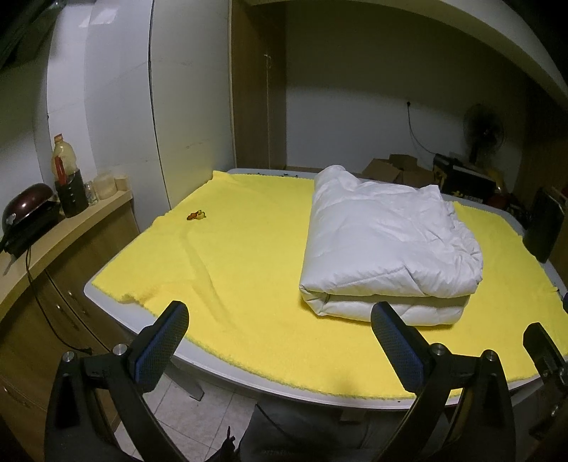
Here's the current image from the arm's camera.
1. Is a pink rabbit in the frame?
No.
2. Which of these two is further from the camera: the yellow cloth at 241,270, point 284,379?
The yellow cloth at 241,270.
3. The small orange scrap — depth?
56.0 cm.
